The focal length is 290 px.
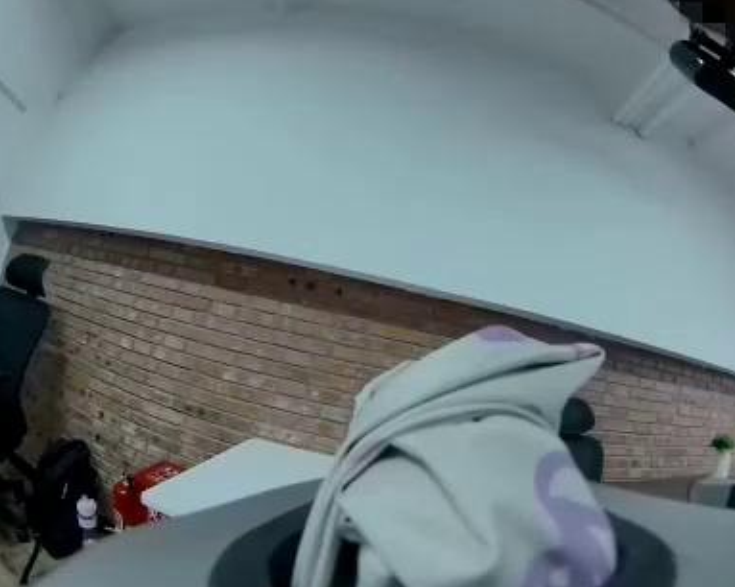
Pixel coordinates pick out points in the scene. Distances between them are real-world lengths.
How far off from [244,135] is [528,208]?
4.160ft

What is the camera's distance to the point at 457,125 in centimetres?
119.0

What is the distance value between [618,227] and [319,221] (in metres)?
1.308

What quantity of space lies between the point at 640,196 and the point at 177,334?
226.9cm

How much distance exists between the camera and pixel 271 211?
3.674 ft

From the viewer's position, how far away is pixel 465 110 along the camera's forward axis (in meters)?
1.217

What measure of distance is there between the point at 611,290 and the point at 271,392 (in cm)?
143.9

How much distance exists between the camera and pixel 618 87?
130.0 centimetres

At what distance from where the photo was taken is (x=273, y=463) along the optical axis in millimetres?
834

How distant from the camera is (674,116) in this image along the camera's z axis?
3.772 ft

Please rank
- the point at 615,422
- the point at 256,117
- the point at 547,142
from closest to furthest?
the point at 615,422 < the point at 547,142 < the point at 256,117

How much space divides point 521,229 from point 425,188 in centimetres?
41.1

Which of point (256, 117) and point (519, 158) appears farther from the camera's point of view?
point (256, 117)

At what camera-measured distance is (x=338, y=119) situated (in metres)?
1.231

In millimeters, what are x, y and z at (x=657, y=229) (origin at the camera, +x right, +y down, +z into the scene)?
(1412, -387, 1003)

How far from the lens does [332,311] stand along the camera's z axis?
1139 mm

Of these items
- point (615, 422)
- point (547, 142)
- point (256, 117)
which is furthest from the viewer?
point (256, 117)

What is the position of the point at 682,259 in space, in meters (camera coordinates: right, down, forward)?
(1.574, -0.241, 0.951)

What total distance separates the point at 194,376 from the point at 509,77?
6.826 ft

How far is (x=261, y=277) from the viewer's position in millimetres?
1202

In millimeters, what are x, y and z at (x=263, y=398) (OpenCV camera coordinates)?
(-406, 386, 1070)

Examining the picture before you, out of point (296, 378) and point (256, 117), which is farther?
point (256, 117)

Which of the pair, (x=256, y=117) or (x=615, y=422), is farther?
(x=256, y=117)
